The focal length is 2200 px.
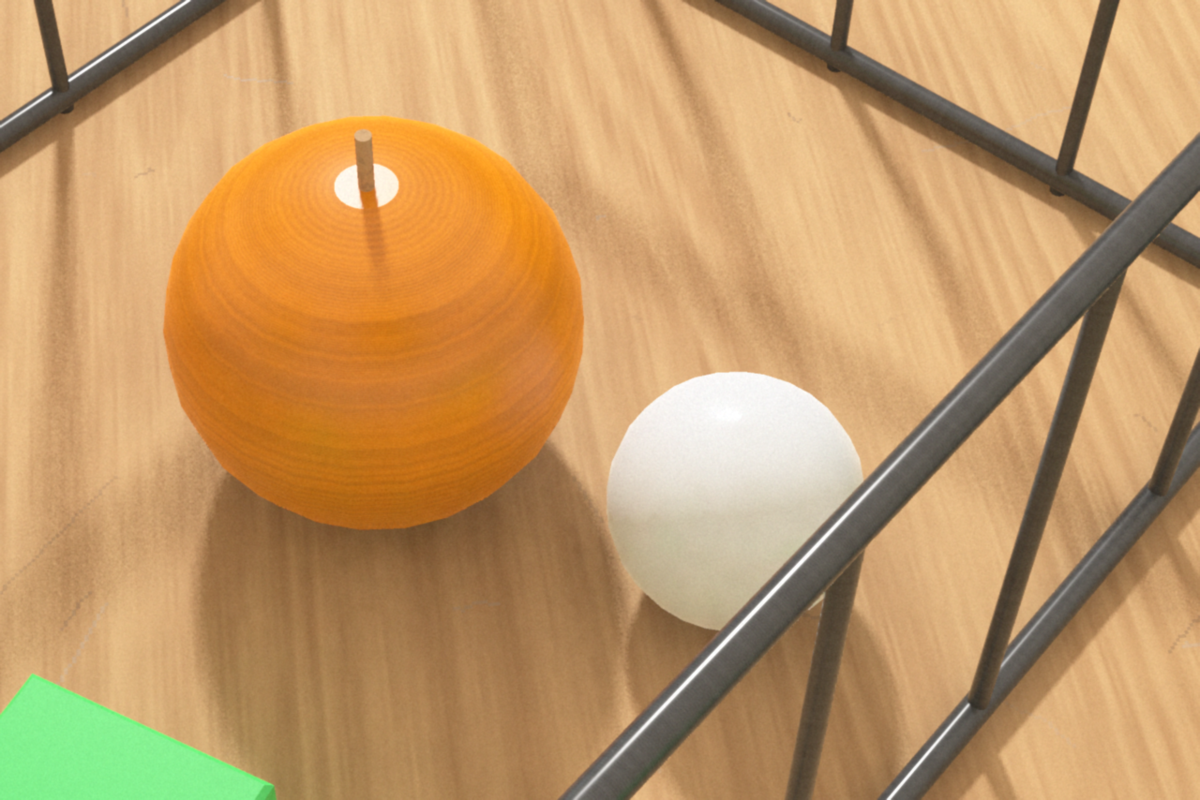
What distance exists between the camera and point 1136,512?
0.357 m

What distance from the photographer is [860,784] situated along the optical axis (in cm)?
33.0

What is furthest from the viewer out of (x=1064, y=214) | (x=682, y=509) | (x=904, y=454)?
(x=1064, y=214)

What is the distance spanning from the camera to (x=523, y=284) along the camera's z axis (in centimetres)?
32.4

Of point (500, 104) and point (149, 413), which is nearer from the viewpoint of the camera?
point (149, 413)

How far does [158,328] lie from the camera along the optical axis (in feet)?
1.257

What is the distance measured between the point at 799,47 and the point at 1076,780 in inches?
6.49

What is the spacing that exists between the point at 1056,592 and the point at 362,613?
109 mm

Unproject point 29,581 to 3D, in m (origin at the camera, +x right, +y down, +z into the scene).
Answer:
(-0.090, 0.029, 0.348)

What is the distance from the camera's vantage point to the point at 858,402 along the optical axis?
377mm

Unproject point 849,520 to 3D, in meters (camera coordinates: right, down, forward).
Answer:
(0.026, 0.012, 0.227)

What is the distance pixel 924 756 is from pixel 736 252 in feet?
0.361

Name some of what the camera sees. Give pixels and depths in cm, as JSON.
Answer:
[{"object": "ball", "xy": [724, 490], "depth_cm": 31.9}]

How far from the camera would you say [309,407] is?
1.039 feet

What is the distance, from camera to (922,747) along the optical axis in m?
0.329

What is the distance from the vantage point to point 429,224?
320mm

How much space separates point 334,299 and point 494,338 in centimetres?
2.4

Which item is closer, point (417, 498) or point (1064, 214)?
point (417, 498)
